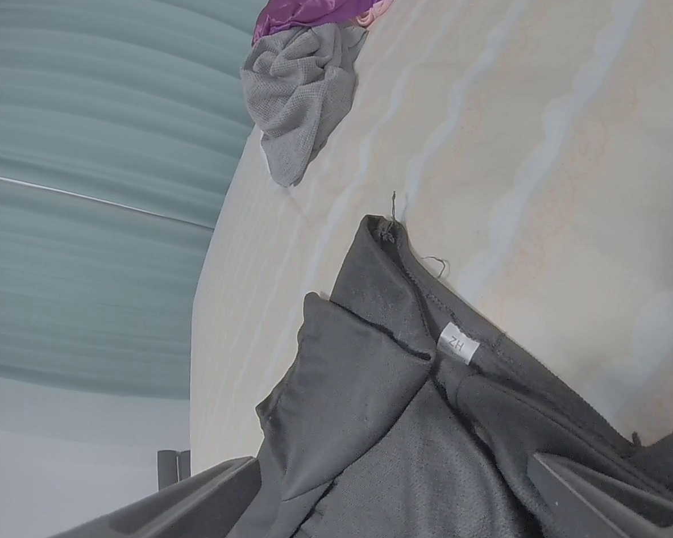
distance from camera to the point at <310, 101> in cm?
30.0 centimeters.
distance from camera to the point at <392, 322> in cm?
15.3 centimeters.
distance from camera to the point at <179, 168> in cm?
144.7 centimeters.
distance from camera to the point at <566, 322> in cm?
8.4 centimeters.
distance from camera to the point at <231, 75> in cm?
128.7 centimeters.
distance from camera to the point at <450, 411> in cm?
10.7 centimeters.
From the camera's point of view, is the point at <491, 411> more than 6.9 centimeters away?
Yes.
